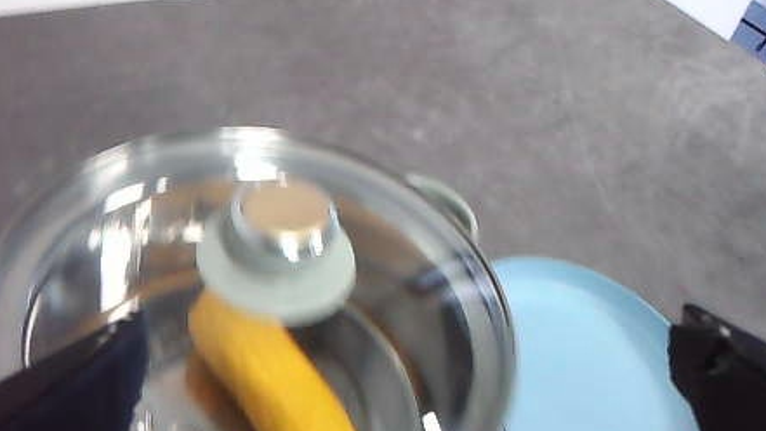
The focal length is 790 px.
Is the lid seen at <245, 332> at a distance of less than 7.2 inches from the tips of the gripper fingers? Return a boolean. False
